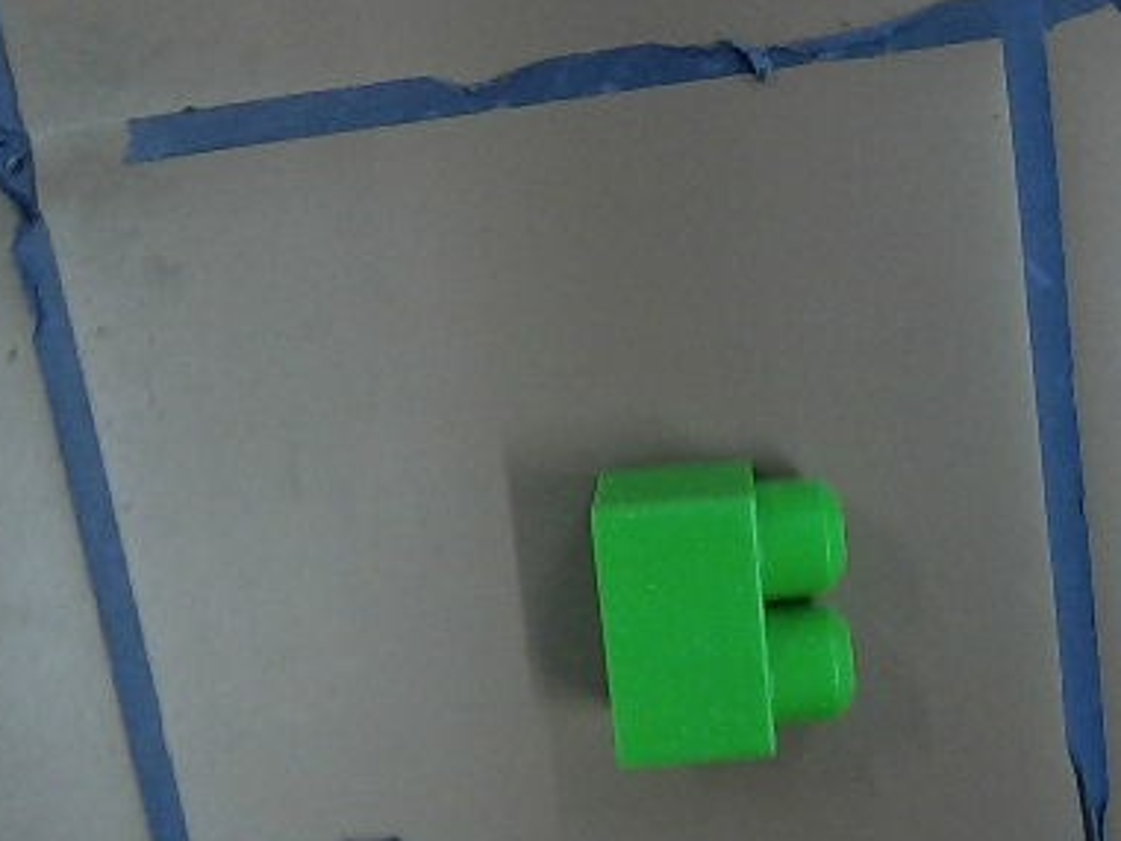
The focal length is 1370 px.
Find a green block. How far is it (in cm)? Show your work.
Pixel: (713, 557)
Opposite edges: (713, 466), (737, 759)
Size in the image = √((737 - 713)² + (759 - 466)²) = 294 px
True size ≈ 6.8 cm
Distance = focal length × true size / size in the image = 1370 × 6.8 / 294 = 31.7 cm
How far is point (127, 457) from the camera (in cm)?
33.7
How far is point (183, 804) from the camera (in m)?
0.357
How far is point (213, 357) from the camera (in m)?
0.332
